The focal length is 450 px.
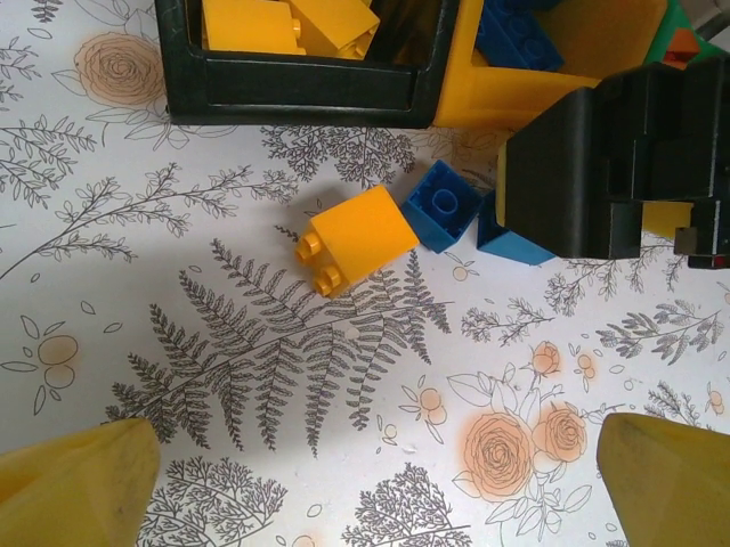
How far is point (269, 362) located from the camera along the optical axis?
0.625 ft

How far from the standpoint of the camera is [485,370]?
0.733 ft

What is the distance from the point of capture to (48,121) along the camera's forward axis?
0.187 meters

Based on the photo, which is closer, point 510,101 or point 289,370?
point 289,370

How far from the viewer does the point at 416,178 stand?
24.1cm

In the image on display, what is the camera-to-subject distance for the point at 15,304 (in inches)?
6.52

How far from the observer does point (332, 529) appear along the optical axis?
181 mm

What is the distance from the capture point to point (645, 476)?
3.13 inches

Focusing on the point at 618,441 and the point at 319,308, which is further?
the point at 319,308

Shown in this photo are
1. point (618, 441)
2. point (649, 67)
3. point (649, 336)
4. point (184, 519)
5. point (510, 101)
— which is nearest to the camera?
point (618, 441)

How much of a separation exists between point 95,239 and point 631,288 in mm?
289

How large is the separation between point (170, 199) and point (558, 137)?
161mm

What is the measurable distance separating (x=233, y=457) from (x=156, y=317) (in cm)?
6.4

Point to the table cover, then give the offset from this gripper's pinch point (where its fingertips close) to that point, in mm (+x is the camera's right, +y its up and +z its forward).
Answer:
(228, 377), offset (-60, -9, 90)

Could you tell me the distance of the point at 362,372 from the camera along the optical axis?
20.2 cm

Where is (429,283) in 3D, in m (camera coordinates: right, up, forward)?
(0.031, -0.005, 0.226)

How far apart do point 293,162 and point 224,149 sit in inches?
1.30

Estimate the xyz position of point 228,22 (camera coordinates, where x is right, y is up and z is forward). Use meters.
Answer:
(-0.060, 0.108, 0.189)
